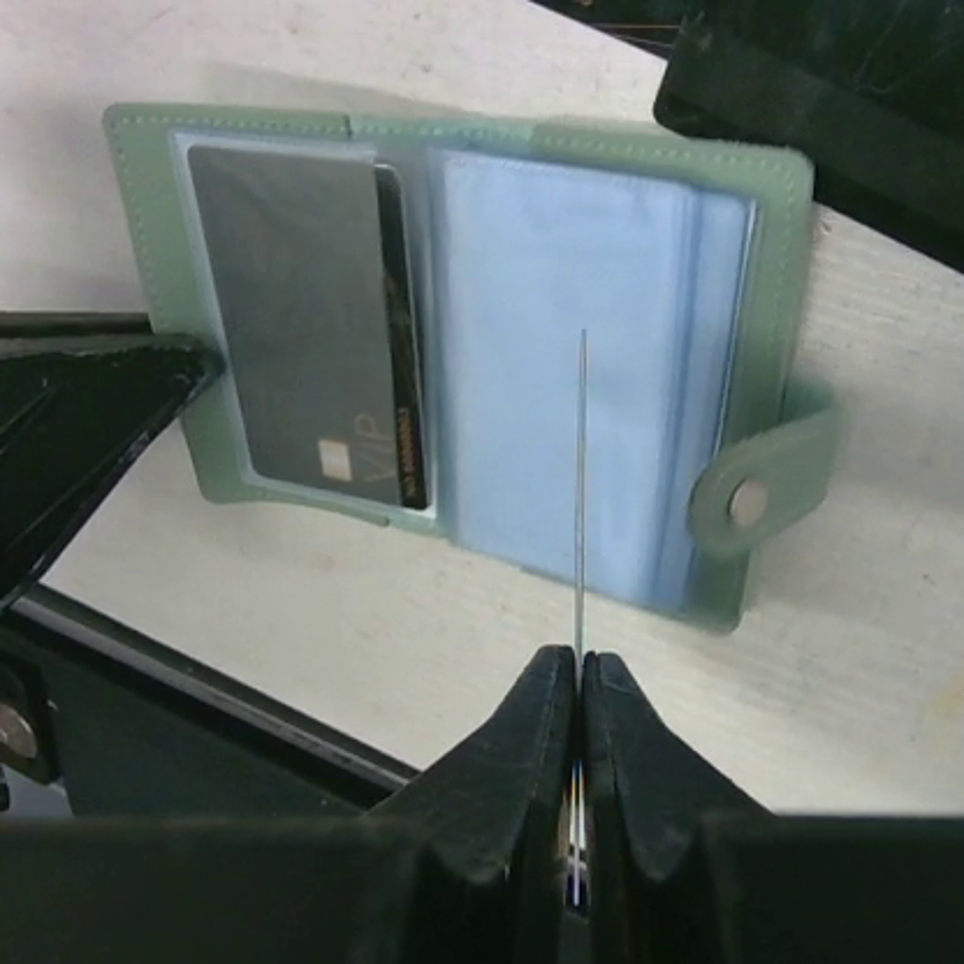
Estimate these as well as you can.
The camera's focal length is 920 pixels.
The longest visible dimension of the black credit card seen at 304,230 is 0.085 m.
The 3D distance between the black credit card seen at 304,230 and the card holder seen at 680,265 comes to 0.088 m.
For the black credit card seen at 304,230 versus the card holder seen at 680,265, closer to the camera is the card holder.
